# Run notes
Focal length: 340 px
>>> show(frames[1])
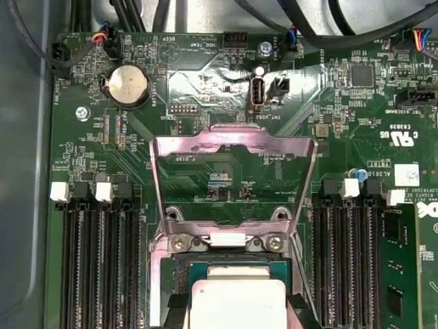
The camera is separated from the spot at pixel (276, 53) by 18 cm.
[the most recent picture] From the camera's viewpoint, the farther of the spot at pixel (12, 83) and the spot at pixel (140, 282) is the spot at pixel (140, 282).
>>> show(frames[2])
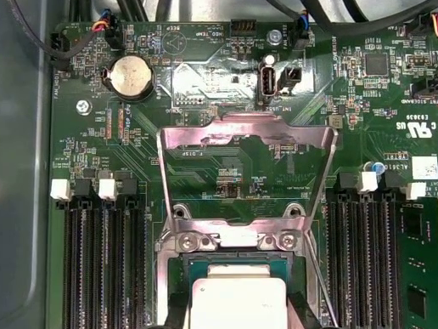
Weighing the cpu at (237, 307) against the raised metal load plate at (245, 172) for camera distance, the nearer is the cpu.
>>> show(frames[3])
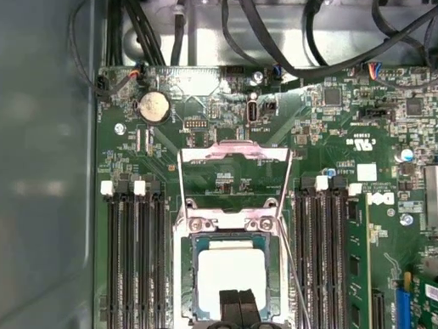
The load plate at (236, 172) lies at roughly 23 cm from the camera.
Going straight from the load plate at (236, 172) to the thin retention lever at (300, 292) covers 9 cm.
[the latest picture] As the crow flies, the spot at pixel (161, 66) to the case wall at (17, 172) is 13 cm.
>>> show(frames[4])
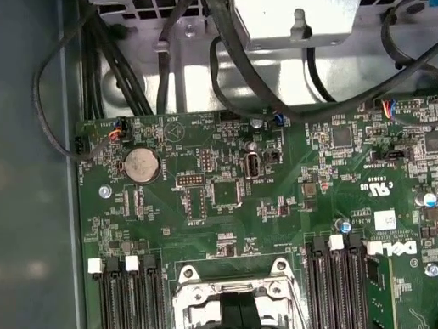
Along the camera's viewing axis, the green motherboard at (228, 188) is 20 cm out.
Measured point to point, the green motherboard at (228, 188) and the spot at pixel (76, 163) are 9 cm apart.
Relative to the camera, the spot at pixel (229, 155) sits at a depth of 21 cm.
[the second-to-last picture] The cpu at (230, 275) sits 21 cm from the camera.
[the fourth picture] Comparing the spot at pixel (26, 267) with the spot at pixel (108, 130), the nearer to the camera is the spot at pixel (26, 267).
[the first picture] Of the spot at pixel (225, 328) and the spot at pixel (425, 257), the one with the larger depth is the spot at pixel (425, 257).
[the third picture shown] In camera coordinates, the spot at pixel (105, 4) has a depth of 25 cm.
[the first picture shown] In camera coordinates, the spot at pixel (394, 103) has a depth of 18 cm.
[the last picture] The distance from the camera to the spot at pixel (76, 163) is 20 cm.
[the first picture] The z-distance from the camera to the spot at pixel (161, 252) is 17 cm.
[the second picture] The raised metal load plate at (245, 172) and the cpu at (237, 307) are 6 cm apart.
